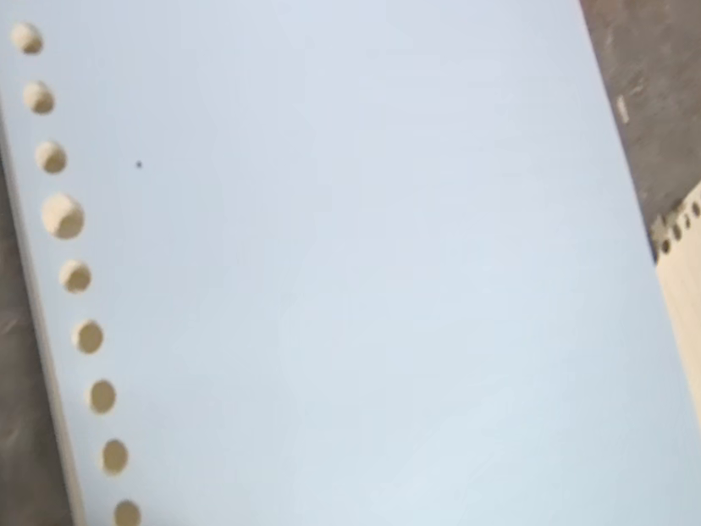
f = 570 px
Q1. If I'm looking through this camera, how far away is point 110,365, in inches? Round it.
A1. 4 inches

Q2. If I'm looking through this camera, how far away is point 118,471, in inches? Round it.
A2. 4 inches

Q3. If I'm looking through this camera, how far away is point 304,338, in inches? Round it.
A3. 5 inches

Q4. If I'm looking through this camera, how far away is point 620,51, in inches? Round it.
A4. 9 inches

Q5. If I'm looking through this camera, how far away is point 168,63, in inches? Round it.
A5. 4 inches

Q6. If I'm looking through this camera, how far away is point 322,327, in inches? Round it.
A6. 5 inches

